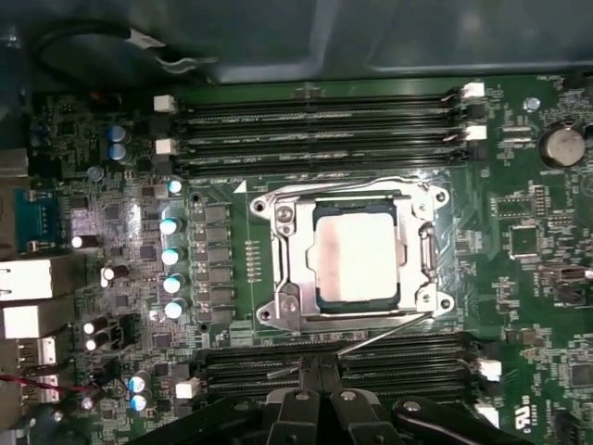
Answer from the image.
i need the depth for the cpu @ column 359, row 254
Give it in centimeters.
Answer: It's about 18.5 centimeters away.
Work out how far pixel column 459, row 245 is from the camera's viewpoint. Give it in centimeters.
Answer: The depth is 19.5 centimeters.
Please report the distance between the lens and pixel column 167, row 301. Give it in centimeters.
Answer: Maybe 19.0 centimeters.
